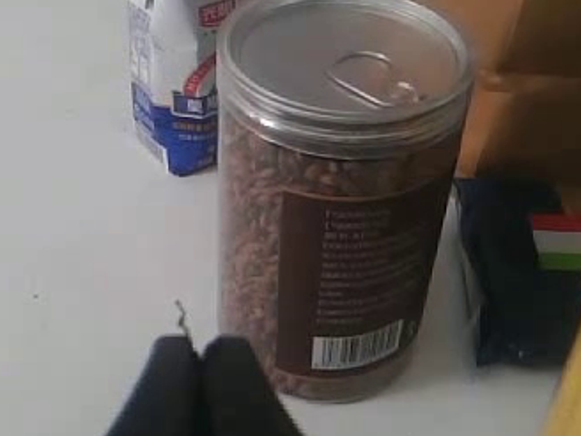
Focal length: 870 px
* **dist the point at 402,353 to the tin @ 340,188:** 4 in.
* **further back: the point at 163,332 or the point at 185,176:** The point at 185,176.
* **sensor-to-tin @ 340,188 distance:** 10 in.
* **the point at 9,174 camera distance:** 15 in.
* **the point at 546,22 vs the point at 66,7 closest:** The point at 546,22.
* **depth of the point at 514,162:** 15 in.
* **point-to-point distance the point at 9,174–the point at 185,176:** 3 in.
